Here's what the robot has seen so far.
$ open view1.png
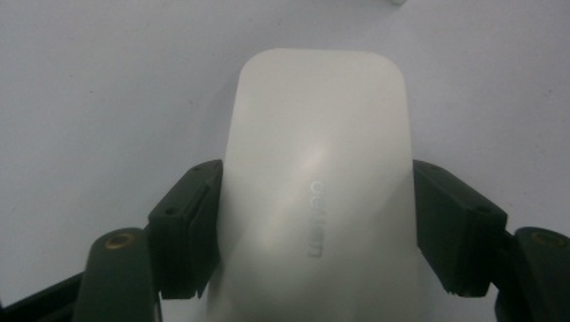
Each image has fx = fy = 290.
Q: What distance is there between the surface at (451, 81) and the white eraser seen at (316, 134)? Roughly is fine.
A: 8 centimetres
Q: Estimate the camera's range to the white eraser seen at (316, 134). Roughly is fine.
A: 9 centimetres
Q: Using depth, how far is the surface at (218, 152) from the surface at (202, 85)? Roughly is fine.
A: 4 centimetres
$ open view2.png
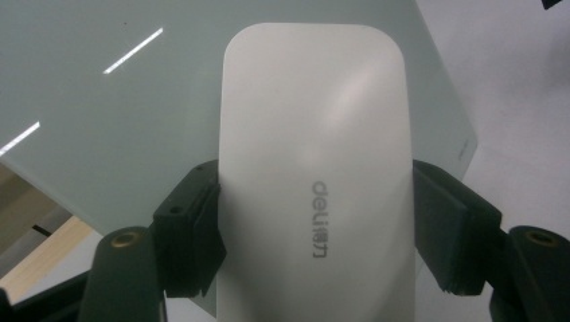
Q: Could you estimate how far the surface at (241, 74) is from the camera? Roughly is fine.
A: 9 centimetres
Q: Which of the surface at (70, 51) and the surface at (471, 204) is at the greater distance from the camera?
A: The surface at (70, 51)
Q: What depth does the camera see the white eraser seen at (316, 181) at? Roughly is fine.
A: 9 centimetres
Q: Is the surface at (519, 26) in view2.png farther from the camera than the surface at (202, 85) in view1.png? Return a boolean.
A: True
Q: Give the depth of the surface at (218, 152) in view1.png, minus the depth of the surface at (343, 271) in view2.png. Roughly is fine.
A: 5 centimetres
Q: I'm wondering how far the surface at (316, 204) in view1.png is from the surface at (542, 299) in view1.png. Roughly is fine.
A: 5 centimetres
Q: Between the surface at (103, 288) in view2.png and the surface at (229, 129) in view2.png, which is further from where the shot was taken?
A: The surface at (229, 129) in view2.png
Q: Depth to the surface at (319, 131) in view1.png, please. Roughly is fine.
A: 9 centimetres
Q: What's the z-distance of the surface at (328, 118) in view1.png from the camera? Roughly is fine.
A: 9 centimetres
